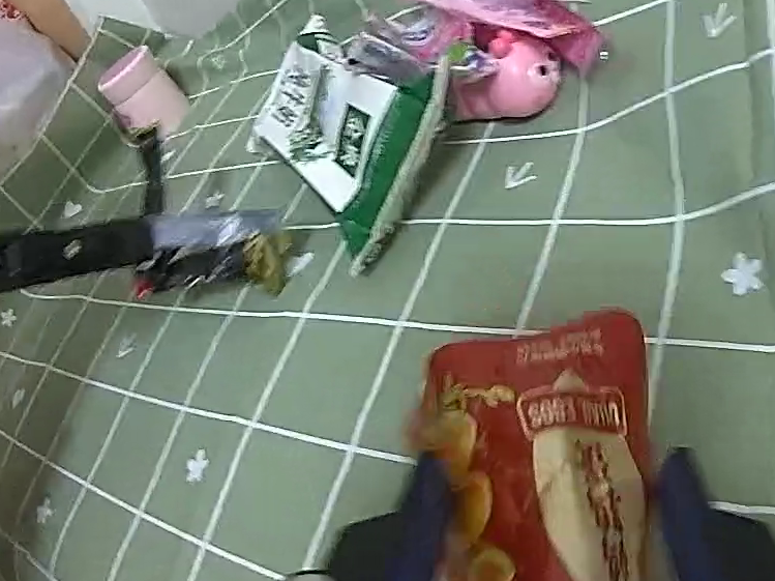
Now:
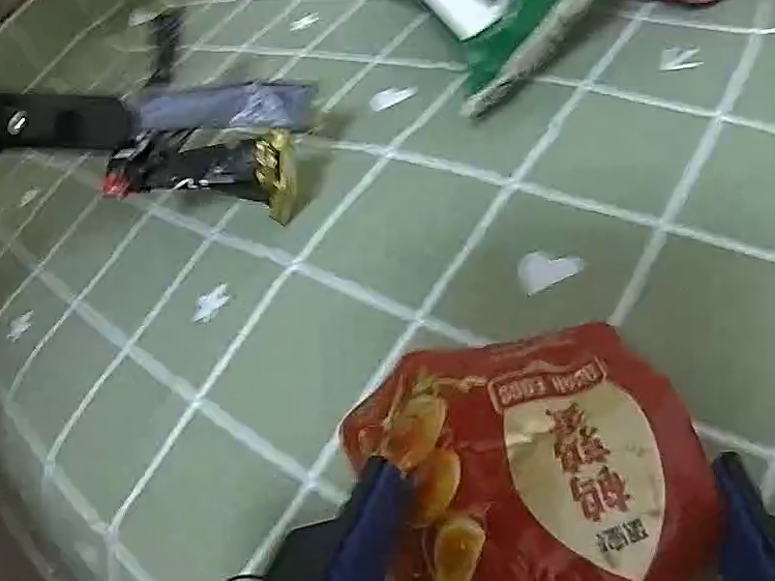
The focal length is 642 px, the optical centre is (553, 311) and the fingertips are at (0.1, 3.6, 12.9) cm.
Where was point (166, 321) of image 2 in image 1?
[164, 487]
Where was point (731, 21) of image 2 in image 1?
[558, 125]
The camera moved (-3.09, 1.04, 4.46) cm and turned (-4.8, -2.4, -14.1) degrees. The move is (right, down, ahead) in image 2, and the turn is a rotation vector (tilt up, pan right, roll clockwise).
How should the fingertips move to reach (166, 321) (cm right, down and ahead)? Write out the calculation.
In image 1: (164, 487)
Lens distortion: too large to triangulate
Depth: about 19.5 cm
Right of the camera: about -13.6 cm
Down from the camera: about 0.3 cm
From the fingertips = (right, down, depth) - fingertips = (-13.6, 0.3, 19.5) - (0.1, 3.6, 12.9) = (-13.7, -3.3, 6.6) cm
Would the fingertips close on that exact spot? no
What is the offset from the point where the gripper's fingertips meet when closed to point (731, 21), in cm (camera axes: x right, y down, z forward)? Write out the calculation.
In image 1: (558, 125)
Lens distortion: too large to triangulate
Depth: about 20.9 cm
Right of the camera: about 6.4 cm
Down from the camera: about -10.5 cm
From the fingertips = (right, down, depth) - fingertips = (6.4, -10.5, 20.9) - (0.1, 3.6, 12.9) = (6.3, -14.1, 8.0) cm
Would the fingertips close on that exact spot? no
